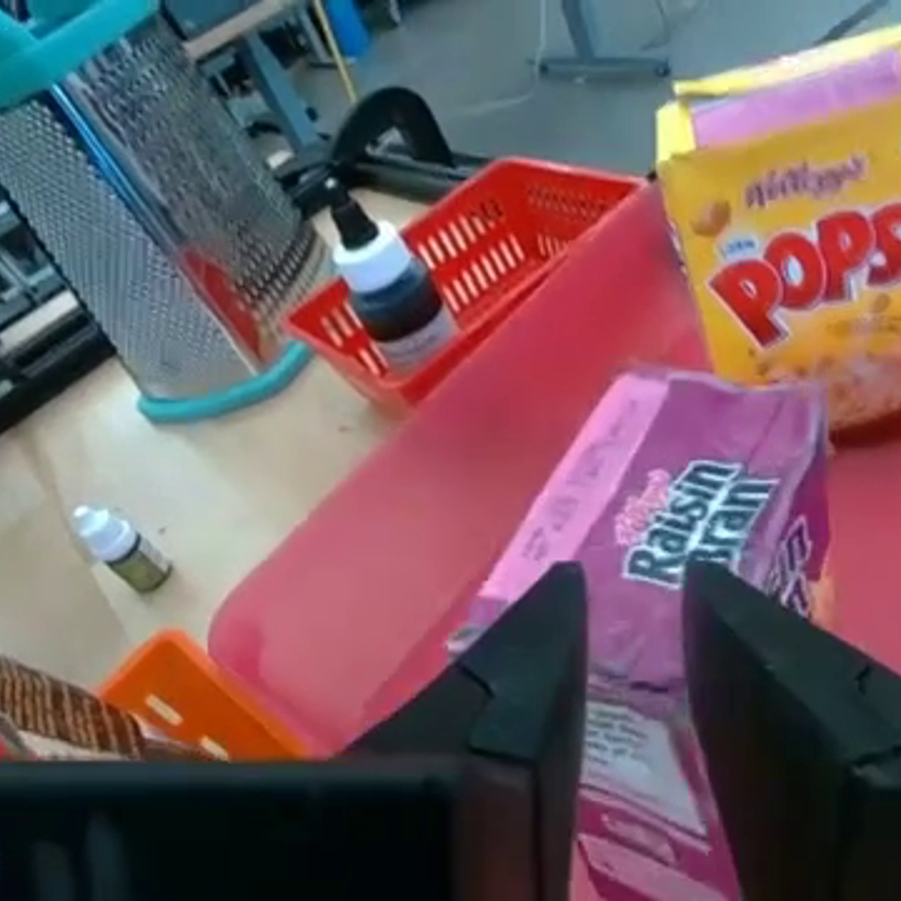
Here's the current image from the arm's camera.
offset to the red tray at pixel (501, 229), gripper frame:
left: 0.039 meters; up: 0.015 meters; forward: 0.357 meters
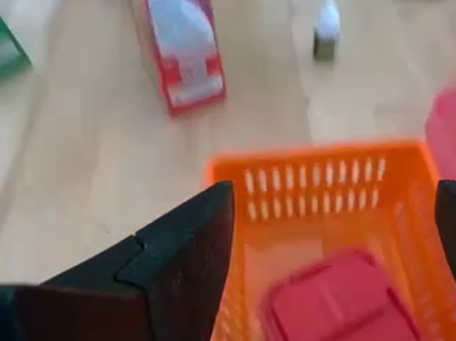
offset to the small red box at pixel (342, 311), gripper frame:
right: 0.006 meters; down: 0.055 meters; forward: 0.018 meters
